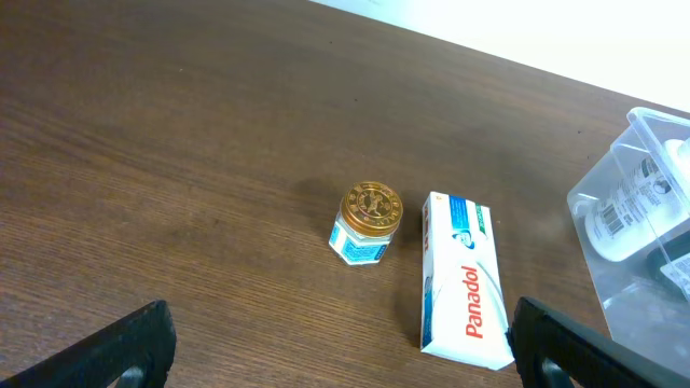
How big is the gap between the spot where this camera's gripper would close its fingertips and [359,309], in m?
0.144

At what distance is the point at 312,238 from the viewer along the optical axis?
261 millimetres

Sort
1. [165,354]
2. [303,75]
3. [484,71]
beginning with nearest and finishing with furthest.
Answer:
[165,354] → [303,75] → [484,71]

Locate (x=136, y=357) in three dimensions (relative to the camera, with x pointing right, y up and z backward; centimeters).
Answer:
(-4.7, -3.7, -7.8)

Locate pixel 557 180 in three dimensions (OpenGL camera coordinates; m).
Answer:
(0.227, 0.015, -0.374)

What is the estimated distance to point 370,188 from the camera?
23.3cm

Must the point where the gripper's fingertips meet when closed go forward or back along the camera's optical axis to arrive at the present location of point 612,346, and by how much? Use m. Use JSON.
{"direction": "back", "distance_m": 0.029}

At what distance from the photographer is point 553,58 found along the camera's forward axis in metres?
0.555

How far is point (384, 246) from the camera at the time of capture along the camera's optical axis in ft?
0.776

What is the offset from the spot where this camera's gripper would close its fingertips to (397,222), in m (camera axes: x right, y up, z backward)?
(0.033, 0.016, -0.127)

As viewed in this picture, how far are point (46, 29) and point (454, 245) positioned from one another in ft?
1.493

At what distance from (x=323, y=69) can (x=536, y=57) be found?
36.6cm

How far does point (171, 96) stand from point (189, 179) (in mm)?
110

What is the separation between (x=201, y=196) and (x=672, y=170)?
0.332 m

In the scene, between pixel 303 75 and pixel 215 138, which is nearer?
pixel 215 138

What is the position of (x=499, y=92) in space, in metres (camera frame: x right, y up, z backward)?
(0.211, 0.141, -0.480)

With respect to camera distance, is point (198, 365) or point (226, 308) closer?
point (198, 365)

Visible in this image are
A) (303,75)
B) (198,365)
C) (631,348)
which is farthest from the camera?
(303,75)

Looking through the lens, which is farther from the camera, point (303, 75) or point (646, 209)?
point (303, 75)

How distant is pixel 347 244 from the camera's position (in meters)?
0.235

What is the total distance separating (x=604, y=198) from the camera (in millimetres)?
291

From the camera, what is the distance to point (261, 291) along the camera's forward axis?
0.226 metres

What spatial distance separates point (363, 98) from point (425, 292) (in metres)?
0.242

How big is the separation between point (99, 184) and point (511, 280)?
1.046ft

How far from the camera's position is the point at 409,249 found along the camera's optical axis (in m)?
0.272

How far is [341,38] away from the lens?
0.486 metres

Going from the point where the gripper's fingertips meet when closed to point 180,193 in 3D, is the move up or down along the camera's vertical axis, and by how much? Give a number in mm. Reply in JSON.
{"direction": "up", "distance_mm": 34}
